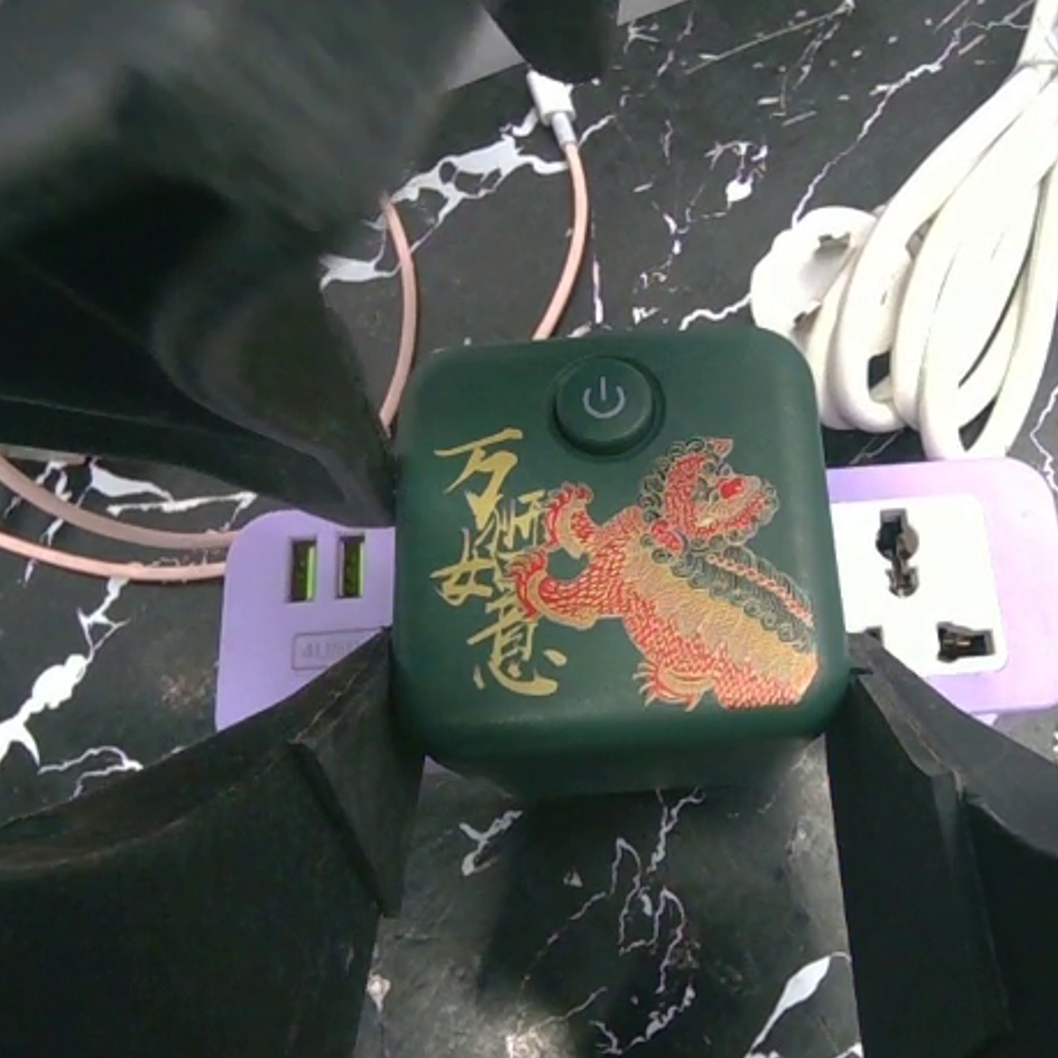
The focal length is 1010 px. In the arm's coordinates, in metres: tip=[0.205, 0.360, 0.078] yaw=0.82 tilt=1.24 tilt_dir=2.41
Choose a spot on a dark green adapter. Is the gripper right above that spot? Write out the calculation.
Dark green adapter: at (620, 664)
Spot straight below the gripper: (628, 655)
Gap right in the image ≈ 0.002 m
Gap up in the image ≈ -0.008 m
Image right, in the arm's axes = (cos(yaw), sin(yaw)) = (cos(0.82), sin(0.82)) = (0.682, 0.731)
Image up, in the arm's axes = (-sin(yaw), cos(yaw)) = (-0.731, 0.682)
Move = gap right × image right + gap up × image up = 0.002 × (0.682, 0.731) + (-0.008) × (-0.731, 0.682) = (0.007, -0.004) m
Target = tip + move = (0.205, 0.360) + (0.007, -0.004) = (0.212, 0.356) m
Distance to move = √(0.007² + (-0.004)²) = 0.008 m
Lined up (within 0.02 m)? 0.008 < 0.02, so yes
